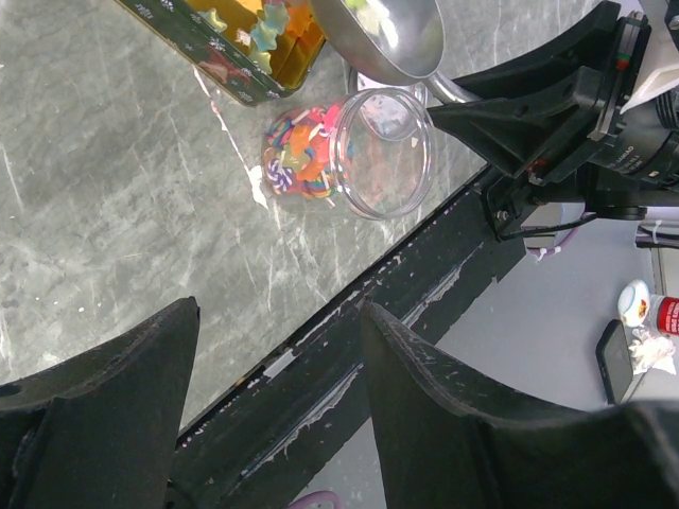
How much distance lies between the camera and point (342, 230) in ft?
1.323

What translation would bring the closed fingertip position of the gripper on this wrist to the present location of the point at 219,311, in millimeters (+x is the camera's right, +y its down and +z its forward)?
(-71, 24, 189)

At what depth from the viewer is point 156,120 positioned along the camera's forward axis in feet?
0.963

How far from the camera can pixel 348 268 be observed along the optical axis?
413 mm

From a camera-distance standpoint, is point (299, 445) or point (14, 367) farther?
point (299, 445)

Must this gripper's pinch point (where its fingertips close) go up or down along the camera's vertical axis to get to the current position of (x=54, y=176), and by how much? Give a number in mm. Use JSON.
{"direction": "up", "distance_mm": 65}

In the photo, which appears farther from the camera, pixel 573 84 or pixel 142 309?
pixel 142 309

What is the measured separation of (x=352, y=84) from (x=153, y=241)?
0.705ft

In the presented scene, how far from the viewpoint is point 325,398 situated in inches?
15.95

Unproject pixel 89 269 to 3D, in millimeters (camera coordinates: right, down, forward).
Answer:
(-159, 10, 277)

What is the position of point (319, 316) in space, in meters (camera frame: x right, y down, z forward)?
(-0.018, 0.054, 0.400)

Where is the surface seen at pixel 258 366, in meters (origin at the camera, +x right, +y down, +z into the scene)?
(-0.067, 0.092, 0.373)

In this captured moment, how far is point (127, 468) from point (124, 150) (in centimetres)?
24.5

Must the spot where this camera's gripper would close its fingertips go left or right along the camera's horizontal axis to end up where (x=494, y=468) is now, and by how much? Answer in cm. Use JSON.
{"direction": "right", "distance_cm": 3.8}

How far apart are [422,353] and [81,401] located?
0.217ft

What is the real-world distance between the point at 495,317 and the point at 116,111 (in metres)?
0.463

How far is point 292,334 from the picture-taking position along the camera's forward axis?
389 millimetres

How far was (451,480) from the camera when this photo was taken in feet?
0.215

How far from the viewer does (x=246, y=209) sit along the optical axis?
34.3 cm

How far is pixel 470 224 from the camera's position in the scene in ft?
1.678

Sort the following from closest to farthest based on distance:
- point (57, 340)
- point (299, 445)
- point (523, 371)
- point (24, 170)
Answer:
point (24, 170), point (57, 340), point (299, 445), point (523, 371)

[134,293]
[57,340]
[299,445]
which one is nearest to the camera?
[57,340]

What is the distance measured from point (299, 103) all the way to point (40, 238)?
21.2 centimetres

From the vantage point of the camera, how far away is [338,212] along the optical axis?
397 mm

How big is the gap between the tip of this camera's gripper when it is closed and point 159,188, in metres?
0.193

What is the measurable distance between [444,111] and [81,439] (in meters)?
0.320

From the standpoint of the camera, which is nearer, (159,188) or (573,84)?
(573,84)
